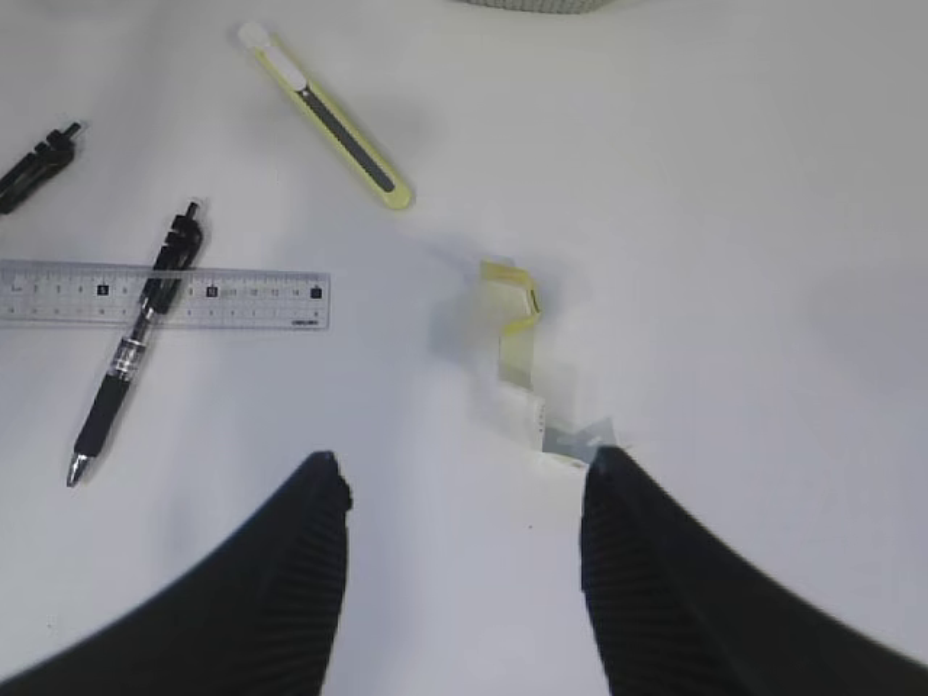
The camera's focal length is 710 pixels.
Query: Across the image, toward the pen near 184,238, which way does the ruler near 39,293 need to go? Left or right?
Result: Right
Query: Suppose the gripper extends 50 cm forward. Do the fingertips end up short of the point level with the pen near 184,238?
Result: No
